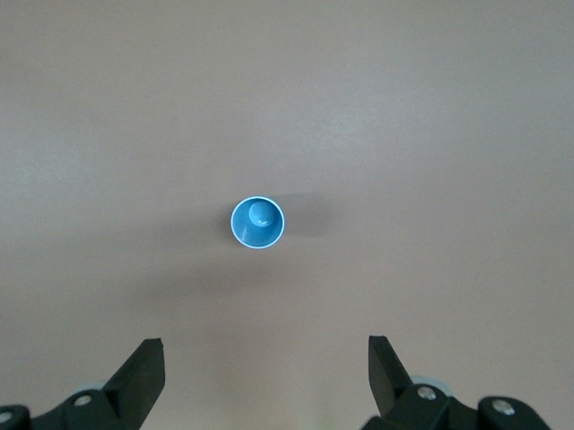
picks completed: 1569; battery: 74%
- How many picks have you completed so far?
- 1569 picks
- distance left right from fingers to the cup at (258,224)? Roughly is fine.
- left by 0.04 meters
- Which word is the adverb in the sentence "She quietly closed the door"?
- Quietly
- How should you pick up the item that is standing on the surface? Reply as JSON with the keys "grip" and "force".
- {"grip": "close both fingers around opposite outer sides", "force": "gentle, so the walls are not squashed"}
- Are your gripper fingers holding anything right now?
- No, nothing.
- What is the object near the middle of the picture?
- It is a small blue cup, open at the top.
